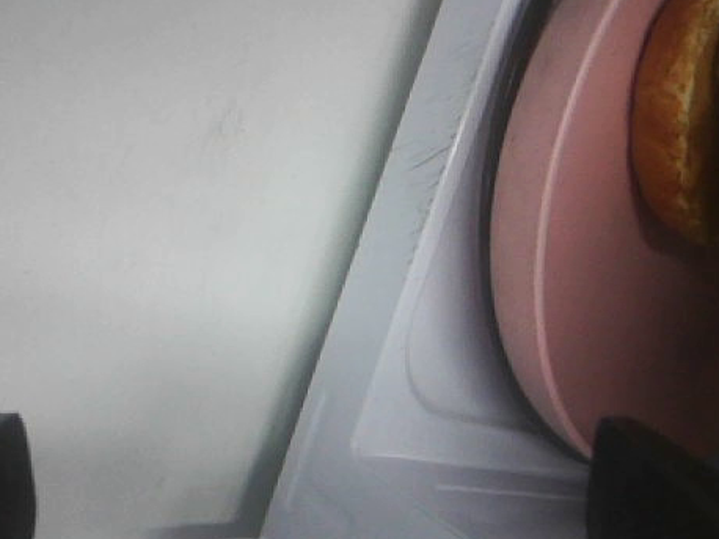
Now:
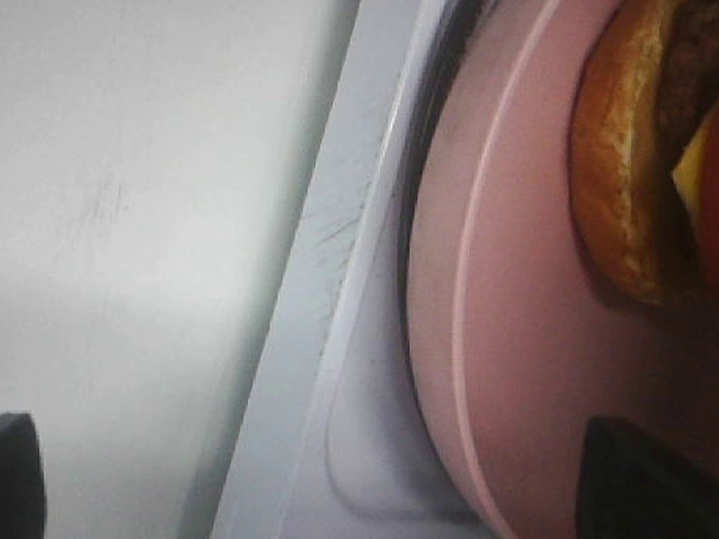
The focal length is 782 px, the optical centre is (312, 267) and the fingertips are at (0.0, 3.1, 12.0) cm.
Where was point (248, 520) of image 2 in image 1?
[336, 406]
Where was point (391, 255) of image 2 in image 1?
[476, 182]
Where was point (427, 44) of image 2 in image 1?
out of view
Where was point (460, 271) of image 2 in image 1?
[547, 189]
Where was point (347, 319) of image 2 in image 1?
[433, 235]
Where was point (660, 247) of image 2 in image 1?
[708, 189]
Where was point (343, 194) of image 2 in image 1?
[434, 126]
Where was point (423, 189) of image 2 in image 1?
[513, 117]
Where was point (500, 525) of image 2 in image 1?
[566, 426]
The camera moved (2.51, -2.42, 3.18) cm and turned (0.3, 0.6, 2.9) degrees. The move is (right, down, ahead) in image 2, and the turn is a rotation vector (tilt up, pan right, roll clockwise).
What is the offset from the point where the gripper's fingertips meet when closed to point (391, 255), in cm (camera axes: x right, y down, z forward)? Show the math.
Same point in image 1: (476, 182)
Lens distortion: small
With the camera's turn undone = (476, 182) rotated by (-0.3, -0.6, -2.9) degrees = (463, 178)
Parallax in y = 178 - 255 = -77 px
Pixels from centre = 178 - 267 = -89 px
Depth = (focal length * move down - pixels from centre * move ahead) / parallax = (782 * (-2.42) - (-89) * 3.18) / (-77) = (-1892.44 - (-283.02)) / (-77) = -1609.42 / (-77) = 20.9 cm
Right of the camera = (x - centre x) * depth / focal length = (391 - 312) * 20.9 / 782 = 2.1 cm
Down from the camera = (y - centre y) * depth / focal length = (255 - 267) * 20.9 / 782 = -0.3 cm
From the fingertips = (right, down, depth) - fingertips = (2.1, -0.3, 20.9) - (0.0, 3.1, 12.0) = (2.1, -3.4, 8.9) cm
Would the fingertips close on that exact spot? no
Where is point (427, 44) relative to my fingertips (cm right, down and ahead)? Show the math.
Same point in image 1: out of view, so can't triangulate
Depth by eye ≈ 20.5 cm
Right of the camera = (x - centre x) * depth / focal length = (427 - 312) * 20.5 / 782 = 3.0 cm
Down from the camera = (y - centre y) * depth / focal length = (44 - 267) * 20.5 / 782 = -5.8 cm
From the fingertips = (right, down, depth) - fingertips = (3.0, -5.8, 20.5) - (0.0, 3.1, 12.0) = (3.0, -8.9, 8.5) cm
Would the fingertips close on that exact spot? no
